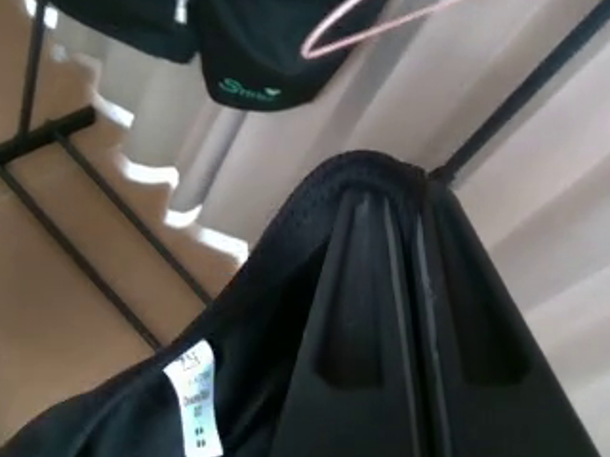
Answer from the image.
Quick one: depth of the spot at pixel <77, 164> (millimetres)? 1501 millimetres.
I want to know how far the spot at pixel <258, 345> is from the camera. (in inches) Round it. It's about 5 inches away.
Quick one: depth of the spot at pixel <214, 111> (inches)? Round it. I'd say 49 inches.
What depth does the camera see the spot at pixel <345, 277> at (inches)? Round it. Roughly 4 inches.
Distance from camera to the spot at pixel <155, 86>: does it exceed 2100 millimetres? no
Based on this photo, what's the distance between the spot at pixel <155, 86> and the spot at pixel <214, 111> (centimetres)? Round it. Close to 17 centimetres.
